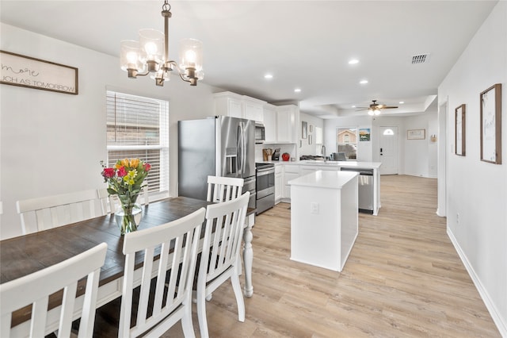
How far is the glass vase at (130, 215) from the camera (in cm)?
165.3
